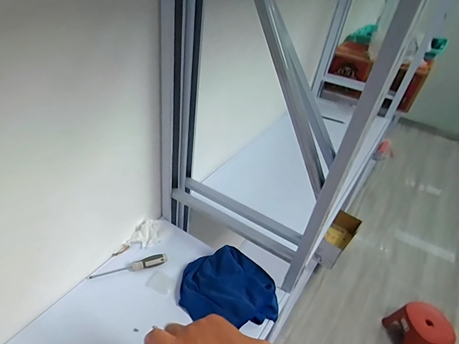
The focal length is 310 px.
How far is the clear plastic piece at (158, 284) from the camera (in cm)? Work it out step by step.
Edges: (149, 277), (172, 290)
Real span parallel to the image plane ≈ 6.2 cm
Span in the image = √((172 − 149)² + (290 − 277)²) = 26 px
Distance from the camera = focal length × real span / span in the image = 310 × 6.2 / 26 = 73.9 cm
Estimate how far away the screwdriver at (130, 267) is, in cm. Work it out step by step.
Edges: (89, 279), (164, 254)
Real span parallel to the image plane ≈ 19.3 cm
Span in the image = √((164 − 89)² + (279 − 254)²) = 79 px
Distance from the camera = focal length × real span / span in the image = 310 × 19.3 / 79 = 75.7 cm
